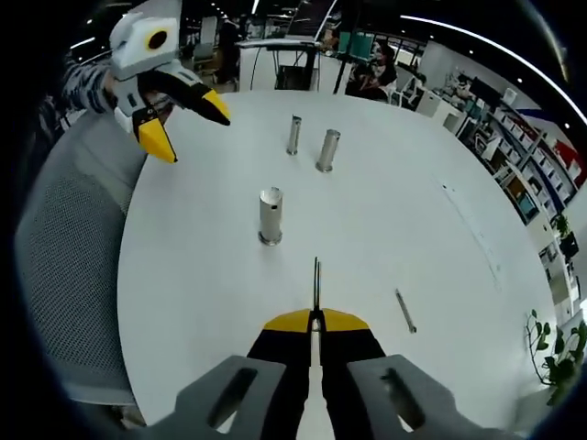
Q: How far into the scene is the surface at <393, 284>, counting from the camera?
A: 20 centimetres.
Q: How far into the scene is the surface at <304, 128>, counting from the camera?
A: 36 centimetres.
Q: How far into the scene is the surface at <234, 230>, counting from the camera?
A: 20 centimetres.
